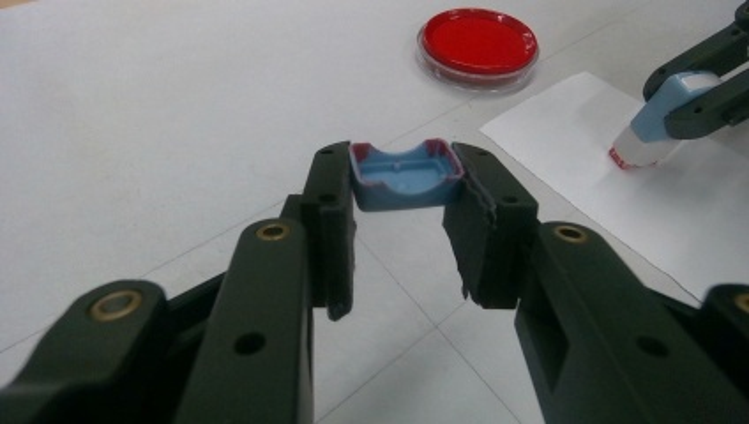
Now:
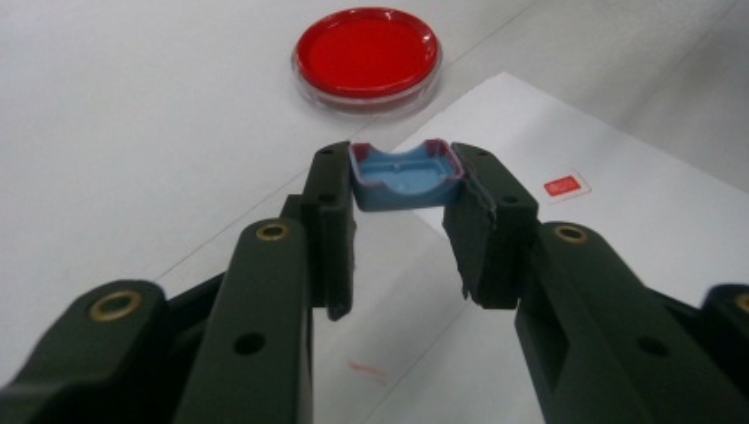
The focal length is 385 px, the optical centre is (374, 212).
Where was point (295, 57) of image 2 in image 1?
[422, 33]
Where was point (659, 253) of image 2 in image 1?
[705, 215]
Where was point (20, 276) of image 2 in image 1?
[215, 162]
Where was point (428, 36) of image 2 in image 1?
[529, 36]
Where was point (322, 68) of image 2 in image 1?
[443, 47]
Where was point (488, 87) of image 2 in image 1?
[573, 81]
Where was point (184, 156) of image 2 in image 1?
[330, 98]
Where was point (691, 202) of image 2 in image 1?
[735, 184]
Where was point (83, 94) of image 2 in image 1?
[246, 44]
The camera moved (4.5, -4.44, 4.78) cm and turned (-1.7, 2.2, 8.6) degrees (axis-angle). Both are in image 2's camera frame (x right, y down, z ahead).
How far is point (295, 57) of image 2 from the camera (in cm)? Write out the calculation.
In image 1: (422, 33)
Lens distortion: small
With the camera's turn undone = (422, 33) rotated by (1.7, -2.2, -8.6) degrees = (379, 15)
Shift in x = 379 − 295 = 84 px
Pixels from centre = 379 − 374 = 5 px
Depth = (focal length × move right − pixels from centre × move ahead) / shift = (385 × 4.5 − 5 × 4.78) / 84 = (1732.5 − 23.9) / 84 = 1708.6 / 84 = 20.3 cm
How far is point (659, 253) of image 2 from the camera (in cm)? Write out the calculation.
In image 1: (705, 215)
Lens distortion: small
With the camera's turn undone = (705, 215) rotated by (1.7, -2.2, -8.6) degrees = (677, 157)
Shift in y = 157 − 253 = -96 px
Pixels from centre = 157 − 212 = -55 px
Depth = (focal length × move down − pixels from centre × move ahead) / shift = (385 × (-4.44) − (-55) × 4.78) / (-96) = (-1709.4 − (-262.9)) / (-96) = -1446.5 / (-96) = 15.1 cm
